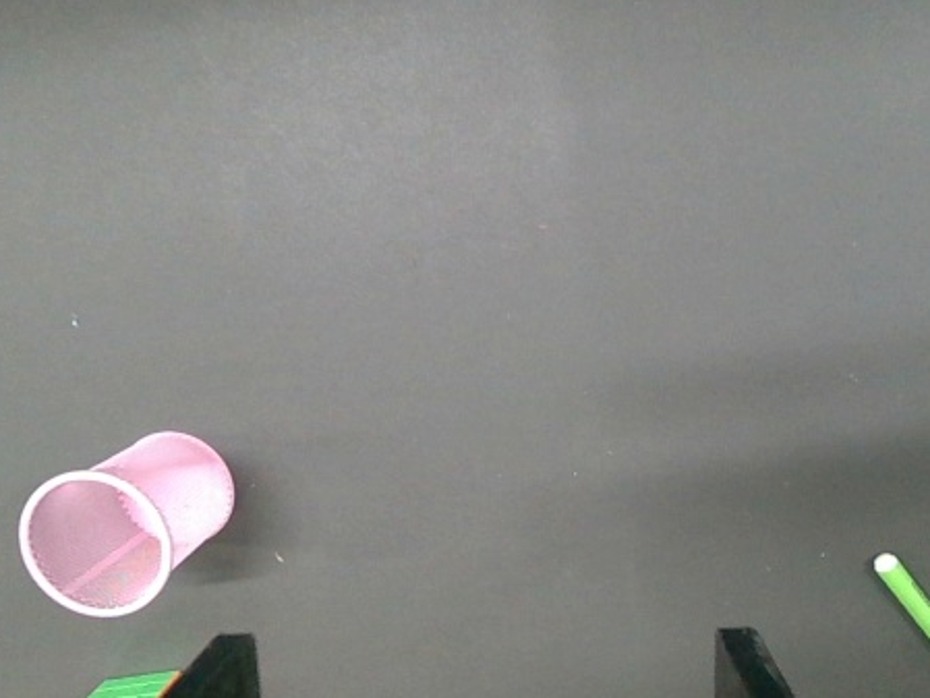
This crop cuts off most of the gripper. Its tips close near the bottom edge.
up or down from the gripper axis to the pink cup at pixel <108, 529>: Down.
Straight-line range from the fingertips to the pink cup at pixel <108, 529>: 17.7 in.
